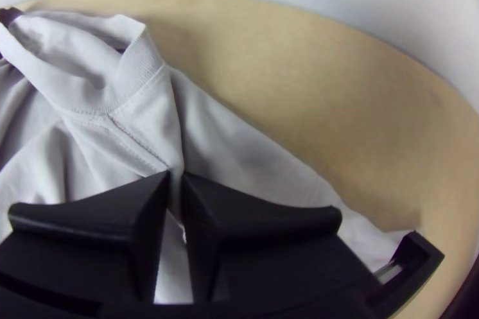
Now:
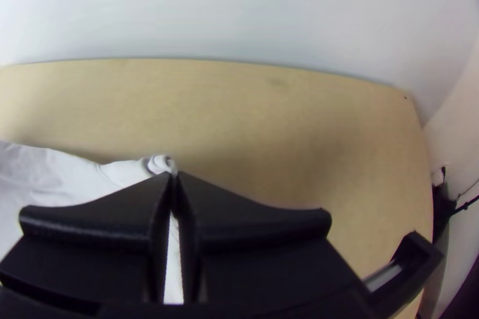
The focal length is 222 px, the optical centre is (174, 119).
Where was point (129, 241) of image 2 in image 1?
on the gripper
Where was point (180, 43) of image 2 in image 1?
out of view
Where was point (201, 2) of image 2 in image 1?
out of view
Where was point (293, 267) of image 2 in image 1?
on the gripper
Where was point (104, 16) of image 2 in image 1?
out of view
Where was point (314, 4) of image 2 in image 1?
out of view
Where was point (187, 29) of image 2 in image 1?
out of view
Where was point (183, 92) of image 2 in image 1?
[360, 103]
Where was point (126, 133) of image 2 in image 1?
hidden
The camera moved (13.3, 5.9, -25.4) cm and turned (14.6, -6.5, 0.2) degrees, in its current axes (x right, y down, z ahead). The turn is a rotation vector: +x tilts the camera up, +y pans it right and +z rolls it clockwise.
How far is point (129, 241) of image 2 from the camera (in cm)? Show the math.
In image 1: it moves with the camera, so can't triangulate
Estimated depth ~ 3.9 cm
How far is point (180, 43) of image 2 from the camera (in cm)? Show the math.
In image 1: out of view, so can't triangulate
Estimated depth ~ 41.2 cm
